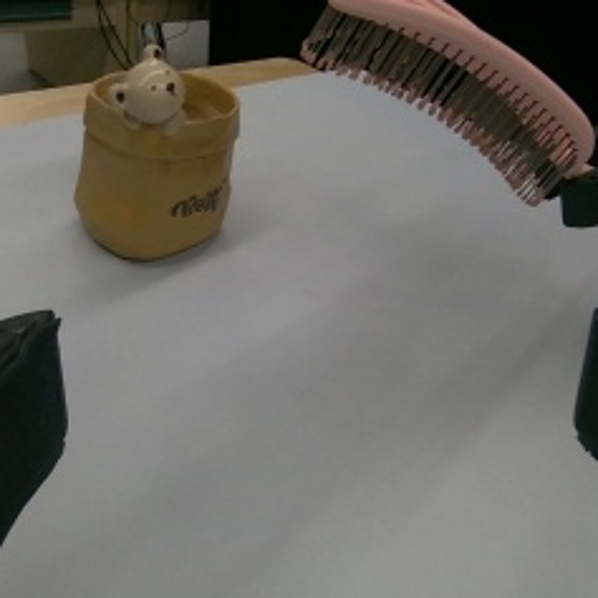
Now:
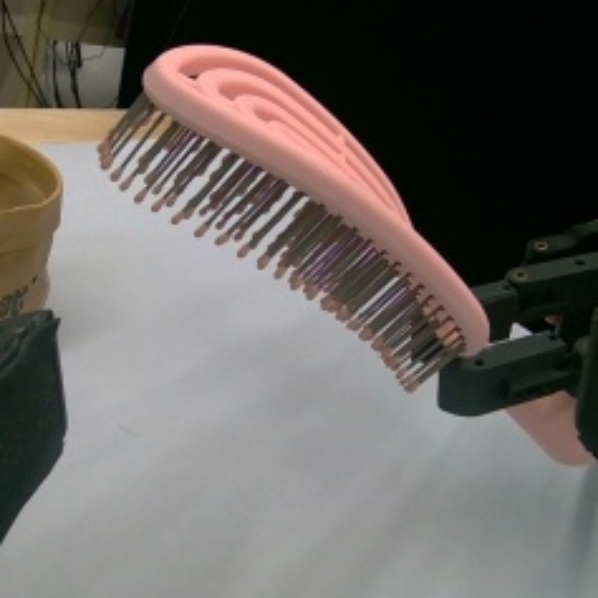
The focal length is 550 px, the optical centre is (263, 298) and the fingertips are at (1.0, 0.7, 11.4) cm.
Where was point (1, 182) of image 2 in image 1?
[189, 111]
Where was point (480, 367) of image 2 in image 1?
[594, 180]
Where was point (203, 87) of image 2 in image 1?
out of view
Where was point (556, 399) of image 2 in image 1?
out of view
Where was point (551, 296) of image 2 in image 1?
out of view
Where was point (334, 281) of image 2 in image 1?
[474, 111]
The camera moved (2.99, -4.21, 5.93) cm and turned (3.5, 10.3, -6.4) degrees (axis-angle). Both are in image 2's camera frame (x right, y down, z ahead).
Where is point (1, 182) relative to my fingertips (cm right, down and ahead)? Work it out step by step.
Same point in image 1: (189, 111)
Lens distortion: small
Corrected for the turn = (189, 111) rotated by (-3.5, -10.3, 6.4) degrees = (108, 129)
Disparity in x = 108 − 1 = 107 px
Pixels from centre = 108 − 263 = -155 px
Depth = (focal length × move right − pixels from centre × move ahead) / disparity = (550 × 2.99 − (-155) × 5.93) / 107 = (1644.5 − (-919.15)) / 107 = 2563.65 / 107 = 24.0 cm
Right of the camera = (x − centre x) × depth / focal length = (1 − 263) × 24.0 / 550 = -11.4 cm
Down from the camera = (y − centre y) × depth / focal length = (182 − 298) × 24.0 / 550 = -5.1 cm
Offset = (right, down, depth) − fingertips = (-11.4, -5.1, 24.0) − (1.0, 0.7, 11.4) = (-12.4, -5.8, 12.6) cm
Between the fingers? no
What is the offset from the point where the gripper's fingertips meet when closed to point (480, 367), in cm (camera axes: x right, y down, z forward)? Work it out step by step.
Same point in image 1: (594, 180)
Lens distortion: small
Corrected for the turn = (594, 180) rotated by (-3.5, -10.3, 6.4) degrees = (477, 252)
Disparity in y = 252 − 367 = -115 px
Pixels from centre = 252 − 298 = -46 px
Depth = (focal length × move down − pixels from centre × move ahead) / disparity = (550 × (-4.21) − (-46) × 5.93) / (-115) = (-2315.5 − (-272.78)) / (-115) = -2042.72 / (-115) = 17.8 cm
Right of the camera = (x − centre x) × depth / focal length = (480 − 263) × 17.8 / 550 = 7.0 cm
Down from the camera = (y − centre y) × depth / focal length = (367 − 298) × 17.8 / 550 = 2.2 cm
Offset = (right, down, depth) − fingertips = (7.0, 2.2, 17.8) − (1.0, 0.7, 11.4) = (6.0, 1.5, 6.4) cm
Between the fingers? no
